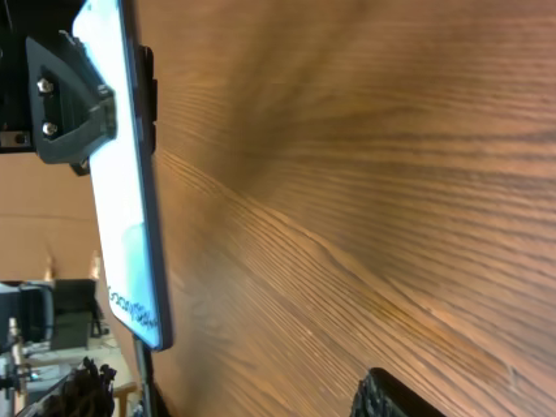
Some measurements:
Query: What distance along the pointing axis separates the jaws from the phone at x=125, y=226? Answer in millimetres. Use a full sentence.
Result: The forward offset of the phone at x=125, y=226 from the gripper's fingertips along the gripper's pointing direction is 101 mm.
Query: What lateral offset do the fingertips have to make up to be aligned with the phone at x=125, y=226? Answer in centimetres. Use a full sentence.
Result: Seen from the wrist camera, the phone at x=125, y=226 is offset from the fingertips by 5.3 cm left.
